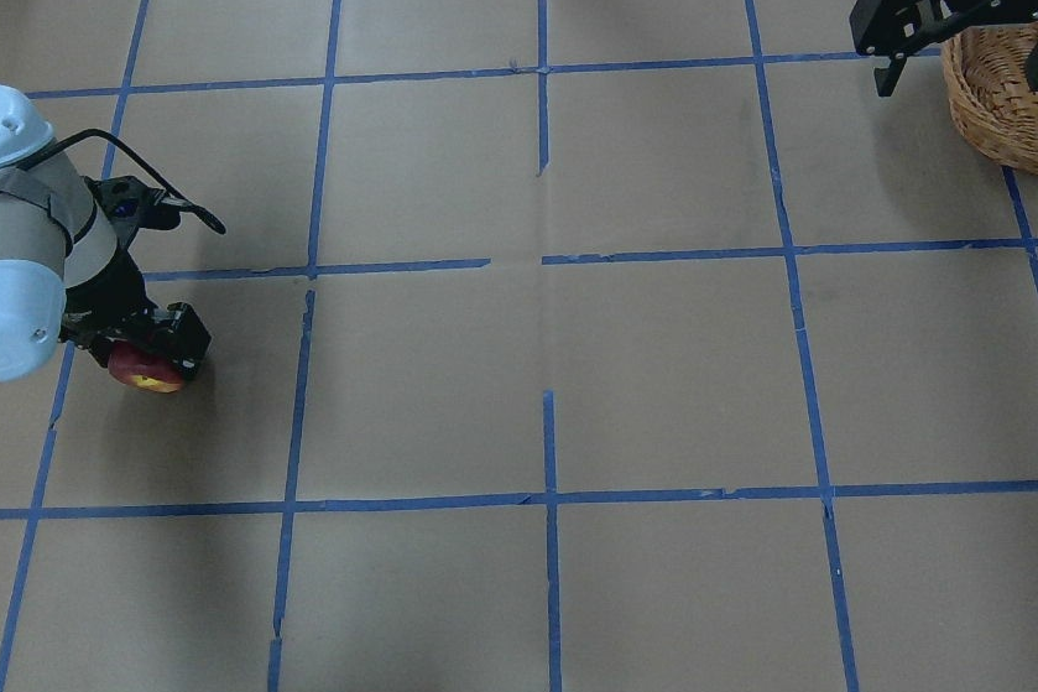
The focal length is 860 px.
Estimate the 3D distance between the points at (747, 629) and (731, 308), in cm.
29.3
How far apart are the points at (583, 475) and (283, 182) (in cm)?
45.1
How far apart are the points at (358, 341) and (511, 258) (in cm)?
17.5
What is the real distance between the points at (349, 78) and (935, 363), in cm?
69.0
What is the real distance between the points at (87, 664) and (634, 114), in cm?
74.3
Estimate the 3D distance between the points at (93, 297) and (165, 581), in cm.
27.2
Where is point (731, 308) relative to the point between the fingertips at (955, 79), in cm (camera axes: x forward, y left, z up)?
30.8, 6.9, -15.7
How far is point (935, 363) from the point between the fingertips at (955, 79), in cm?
36.4
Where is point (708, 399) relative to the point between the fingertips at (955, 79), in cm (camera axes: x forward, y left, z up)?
26.8, 10.0, -24.0
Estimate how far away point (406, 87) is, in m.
0.983
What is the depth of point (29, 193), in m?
0.565
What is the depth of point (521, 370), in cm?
83.6
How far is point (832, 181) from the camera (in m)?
0.904
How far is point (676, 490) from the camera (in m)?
0.783
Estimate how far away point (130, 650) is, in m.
0.750
